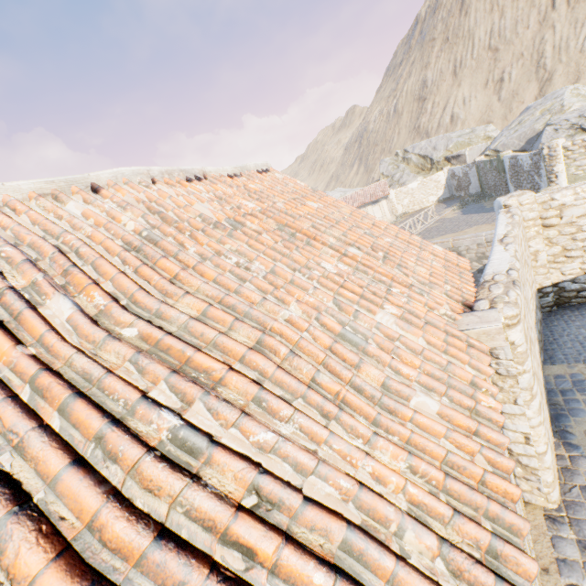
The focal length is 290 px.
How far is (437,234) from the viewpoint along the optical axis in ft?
64.6

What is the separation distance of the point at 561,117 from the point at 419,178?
48.4 feet

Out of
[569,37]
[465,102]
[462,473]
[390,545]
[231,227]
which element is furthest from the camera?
[465,102]

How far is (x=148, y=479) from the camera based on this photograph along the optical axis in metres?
1.19

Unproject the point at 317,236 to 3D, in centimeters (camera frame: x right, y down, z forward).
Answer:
(32, -73, 382)

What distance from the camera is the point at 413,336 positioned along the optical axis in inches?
107

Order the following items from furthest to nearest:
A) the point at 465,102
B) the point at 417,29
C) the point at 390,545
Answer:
the point at 417,29 > the point at 465,102 > the point at 390,545

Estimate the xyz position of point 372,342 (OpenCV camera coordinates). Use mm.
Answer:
(669, 421, 2475)

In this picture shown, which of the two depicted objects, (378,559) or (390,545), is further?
(390,545)

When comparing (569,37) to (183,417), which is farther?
(569,37)

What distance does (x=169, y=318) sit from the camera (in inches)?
75.5

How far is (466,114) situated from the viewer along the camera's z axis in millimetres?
48750

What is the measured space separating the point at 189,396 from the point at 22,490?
0.66 m

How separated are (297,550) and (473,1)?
87117 mm

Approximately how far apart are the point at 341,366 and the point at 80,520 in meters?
1.50

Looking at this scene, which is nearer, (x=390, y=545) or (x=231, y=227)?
(x=390, y=545)

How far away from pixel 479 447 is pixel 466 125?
60.3m

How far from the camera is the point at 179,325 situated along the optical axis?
6.25ft

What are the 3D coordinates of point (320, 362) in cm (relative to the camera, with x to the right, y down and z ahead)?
(20, 48, 205)

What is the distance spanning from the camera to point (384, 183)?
32375 millimetres

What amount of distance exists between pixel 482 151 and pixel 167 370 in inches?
1550

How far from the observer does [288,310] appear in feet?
7.68

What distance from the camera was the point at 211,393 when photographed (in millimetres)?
1559
